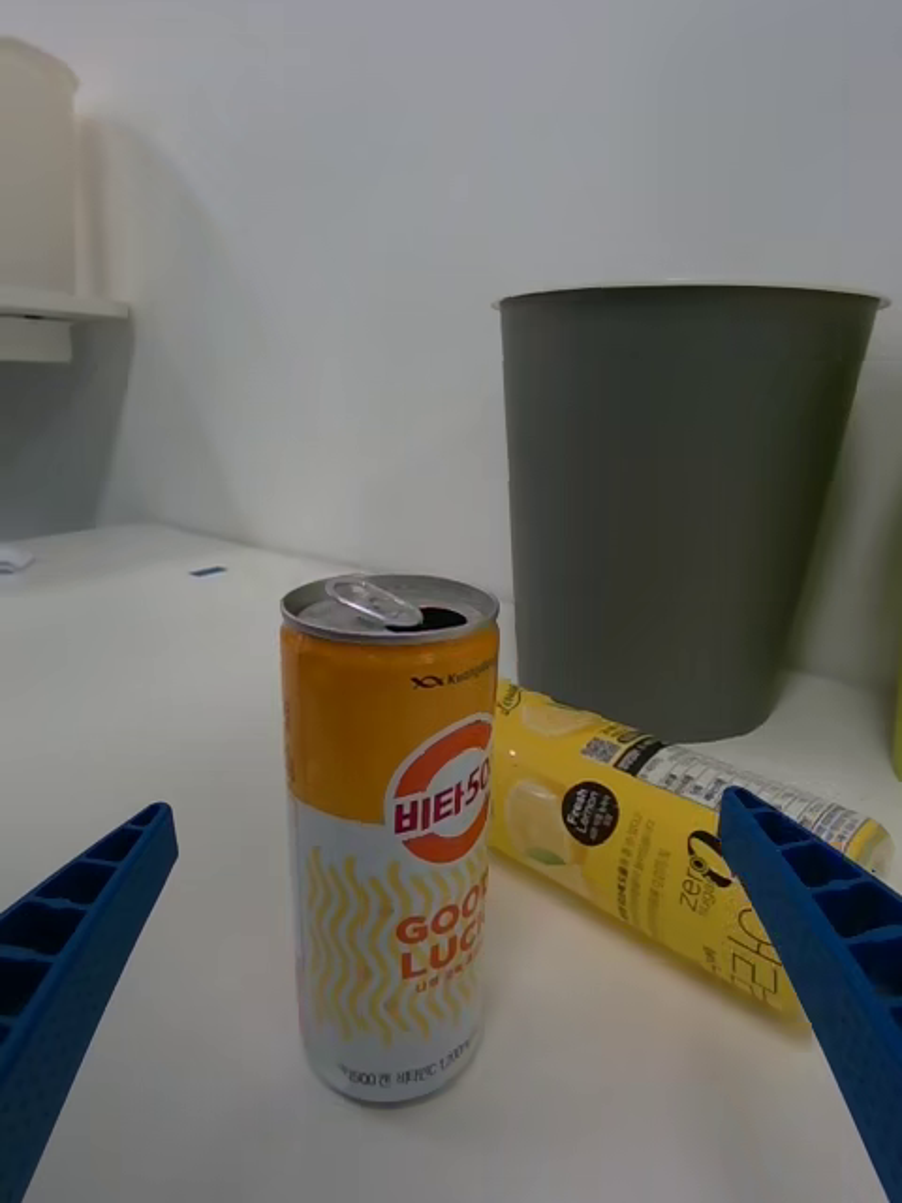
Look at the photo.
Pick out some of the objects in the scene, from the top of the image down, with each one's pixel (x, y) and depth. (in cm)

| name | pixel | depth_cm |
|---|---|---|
| gray trash bin | [673, 450] | 34.2 |
| orange and white can | [389, 679] | 15.4 |
| yellow can | [621, 818] | 23.9 |

